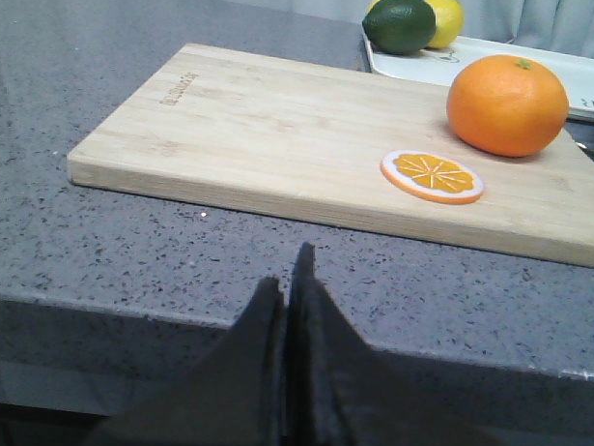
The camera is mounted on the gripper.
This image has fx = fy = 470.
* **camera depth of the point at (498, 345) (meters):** 0.195
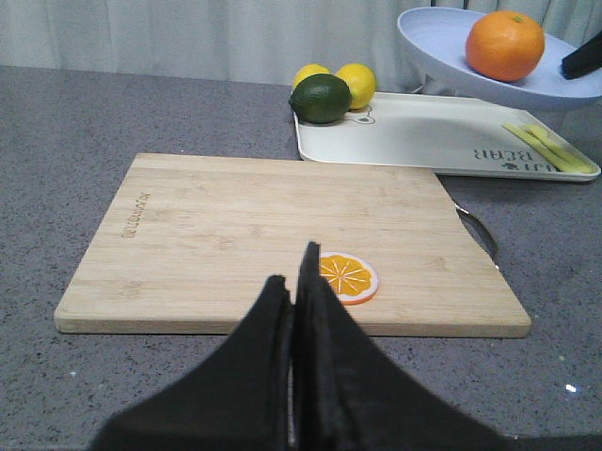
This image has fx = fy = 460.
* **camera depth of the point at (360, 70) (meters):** 0.689
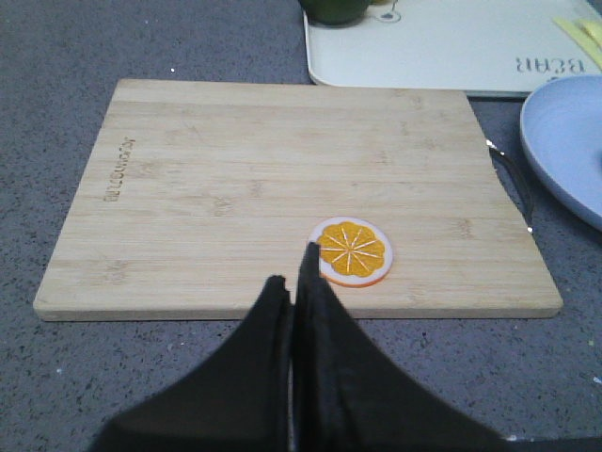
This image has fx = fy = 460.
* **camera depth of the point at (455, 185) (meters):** 0.366
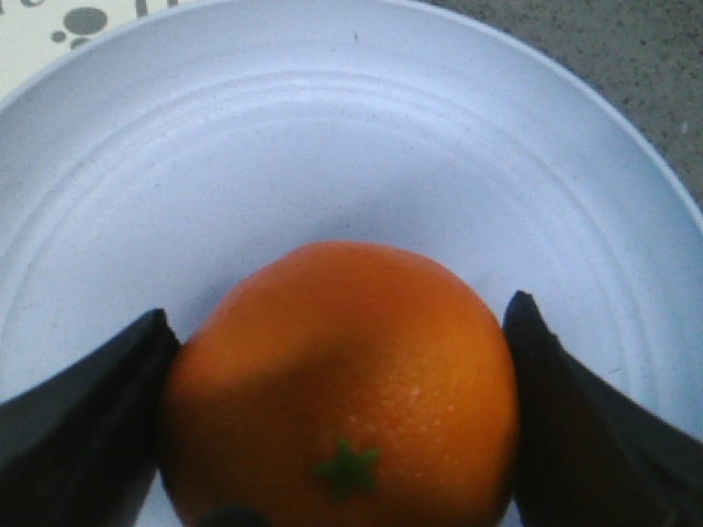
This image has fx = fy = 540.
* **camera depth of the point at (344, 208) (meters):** 0.177
